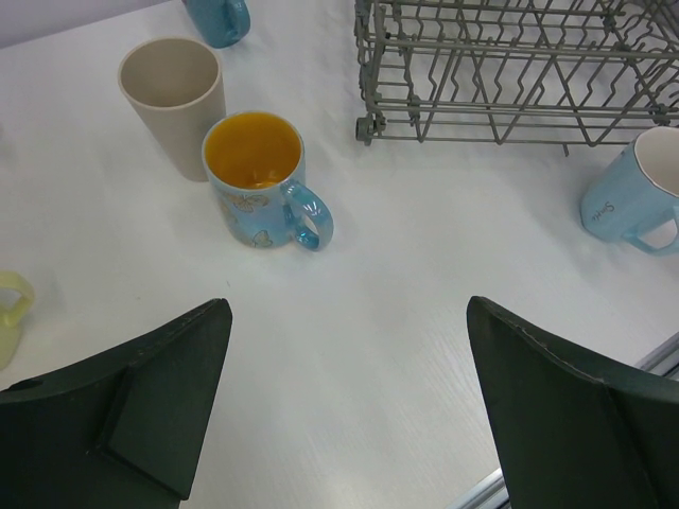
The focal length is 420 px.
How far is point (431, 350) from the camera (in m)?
0.401
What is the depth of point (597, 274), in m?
0.447
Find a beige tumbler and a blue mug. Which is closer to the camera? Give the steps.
Beige tumbler: at (171, 74), depth ~ 39.5 cm
Blue mug: at (220, 20), depth ~ 49.5 cm
Depths: 39.5 < 49.5
Closer: beige tumbler
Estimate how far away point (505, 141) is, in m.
0.487
